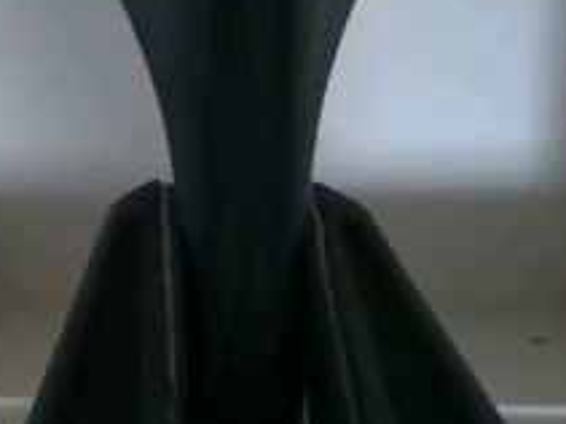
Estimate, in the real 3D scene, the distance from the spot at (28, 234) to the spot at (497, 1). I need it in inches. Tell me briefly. Just about 10.9 in.
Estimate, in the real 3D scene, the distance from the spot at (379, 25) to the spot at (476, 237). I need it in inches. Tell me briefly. Just about 5.0 in.
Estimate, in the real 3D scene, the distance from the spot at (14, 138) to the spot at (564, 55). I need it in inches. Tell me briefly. Just about 11.5 in.
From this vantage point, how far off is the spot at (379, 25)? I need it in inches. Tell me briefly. Around 18.3 in.
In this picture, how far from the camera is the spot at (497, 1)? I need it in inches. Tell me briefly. Roughly 18.2 in.
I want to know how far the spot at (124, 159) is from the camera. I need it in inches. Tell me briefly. About 18.6 in from the camera.
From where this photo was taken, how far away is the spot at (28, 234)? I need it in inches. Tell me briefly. The camera is 18.6 in from the spot at (28, 234).
